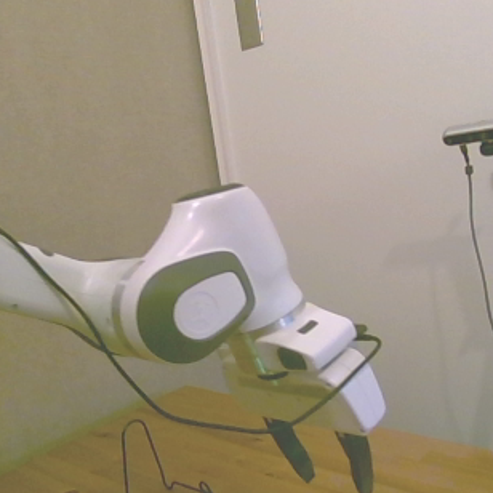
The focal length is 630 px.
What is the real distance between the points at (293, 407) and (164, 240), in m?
0.22
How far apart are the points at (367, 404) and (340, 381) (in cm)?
3.7
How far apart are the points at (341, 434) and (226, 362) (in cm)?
15.1
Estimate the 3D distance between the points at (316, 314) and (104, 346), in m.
0.20
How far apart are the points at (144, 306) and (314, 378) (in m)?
0.17
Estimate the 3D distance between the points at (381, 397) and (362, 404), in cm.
2.6
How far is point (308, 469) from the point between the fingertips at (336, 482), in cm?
4.1
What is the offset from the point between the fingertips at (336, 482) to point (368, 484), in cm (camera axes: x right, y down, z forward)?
3.0, -0.9, -3.9
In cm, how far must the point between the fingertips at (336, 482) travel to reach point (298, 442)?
6.1
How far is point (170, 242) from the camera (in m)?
0.53
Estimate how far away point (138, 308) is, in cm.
50.2
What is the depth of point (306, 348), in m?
0.56
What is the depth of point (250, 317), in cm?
57.3
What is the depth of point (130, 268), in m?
0.54
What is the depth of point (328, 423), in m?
0.61
